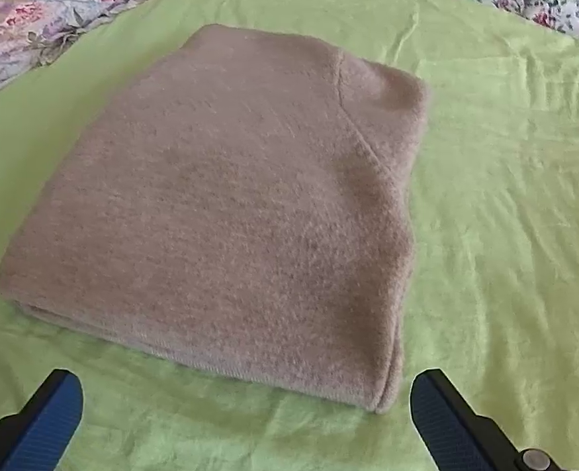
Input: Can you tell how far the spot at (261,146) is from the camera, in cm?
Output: 23.0 cm
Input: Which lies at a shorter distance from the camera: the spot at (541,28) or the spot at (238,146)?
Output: the spot at (238,146)
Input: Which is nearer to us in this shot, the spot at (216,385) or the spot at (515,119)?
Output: the spot at (216,385)
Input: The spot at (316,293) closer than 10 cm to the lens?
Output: no
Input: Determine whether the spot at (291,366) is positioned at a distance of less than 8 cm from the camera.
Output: no
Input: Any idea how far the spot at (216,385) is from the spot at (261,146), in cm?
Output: 13.3 cm
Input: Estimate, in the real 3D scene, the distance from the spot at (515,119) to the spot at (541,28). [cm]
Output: 22.6 cm
